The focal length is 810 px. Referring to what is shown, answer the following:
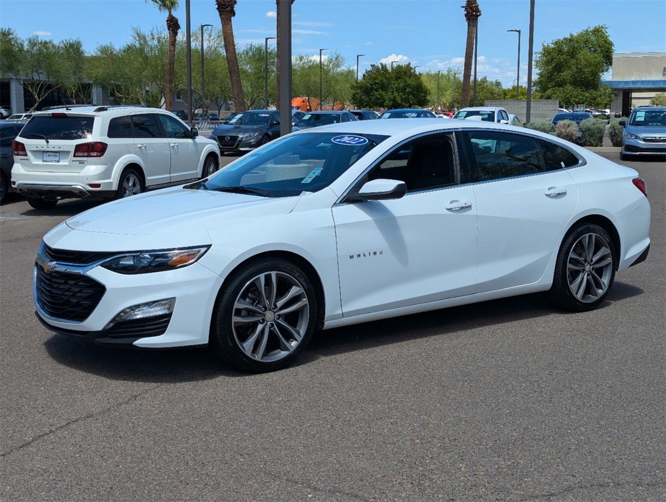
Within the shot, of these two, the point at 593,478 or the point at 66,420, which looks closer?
the point at 593,478

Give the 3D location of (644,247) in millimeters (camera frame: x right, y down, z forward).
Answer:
(2709, -34, 7012)

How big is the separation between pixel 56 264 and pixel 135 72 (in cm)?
7098

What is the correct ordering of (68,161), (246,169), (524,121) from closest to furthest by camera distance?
(246,169)
(68,161)
(524,121)

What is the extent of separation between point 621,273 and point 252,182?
14.1ft

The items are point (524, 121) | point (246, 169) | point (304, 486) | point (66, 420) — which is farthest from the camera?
point (524, 121)

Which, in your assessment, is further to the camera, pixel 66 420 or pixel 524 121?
pixel 524 121

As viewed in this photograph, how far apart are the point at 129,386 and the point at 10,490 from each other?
53.9 inches

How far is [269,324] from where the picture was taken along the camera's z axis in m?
5.12

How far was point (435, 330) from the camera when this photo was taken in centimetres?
620

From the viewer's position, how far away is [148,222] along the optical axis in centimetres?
509

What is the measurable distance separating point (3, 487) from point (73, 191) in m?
10.0

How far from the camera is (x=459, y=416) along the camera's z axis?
4438 mm

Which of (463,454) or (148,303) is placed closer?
(463,454)

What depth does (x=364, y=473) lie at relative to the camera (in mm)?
3756

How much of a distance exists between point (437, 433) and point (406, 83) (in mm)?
67506

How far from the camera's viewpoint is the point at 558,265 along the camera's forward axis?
6.47 m

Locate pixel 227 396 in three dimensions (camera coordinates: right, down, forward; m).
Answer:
(-0.62, 0.85, 4.75)

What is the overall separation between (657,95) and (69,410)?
269 ft

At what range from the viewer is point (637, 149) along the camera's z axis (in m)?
25.4

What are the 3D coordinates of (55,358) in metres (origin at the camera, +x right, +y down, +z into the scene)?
(-1.88, 0.73, 5.47)

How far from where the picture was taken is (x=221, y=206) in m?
5.32

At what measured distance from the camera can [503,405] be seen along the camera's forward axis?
15.1 feet
